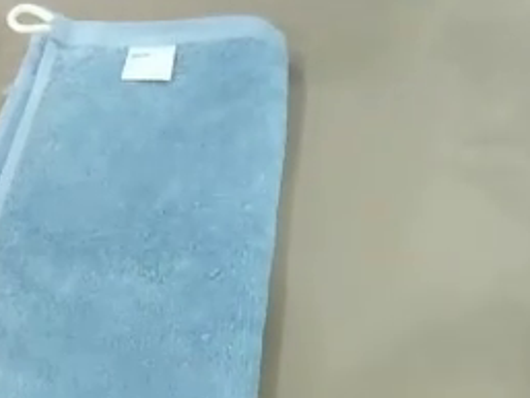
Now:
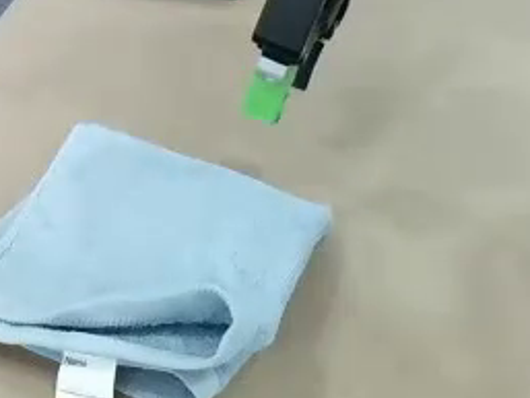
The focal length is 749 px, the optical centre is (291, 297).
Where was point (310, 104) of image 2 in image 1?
[298, 25]
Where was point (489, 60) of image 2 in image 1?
out of view
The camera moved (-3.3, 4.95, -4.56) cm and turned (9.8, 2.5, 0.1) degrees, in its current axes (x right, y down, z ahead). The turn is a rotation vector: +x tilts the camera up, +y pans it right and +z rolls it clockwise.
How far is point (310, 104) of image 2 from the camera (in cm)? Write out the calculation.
Same point in image 1: (298, 25)
Lens distortion: too large to triangulate
Depth ≈ 57.9 cm
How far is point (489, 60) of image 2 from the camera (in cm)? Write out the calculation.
Same point in image 1: out of view, so can't triangulate
Depth ≈ 68.2 cm
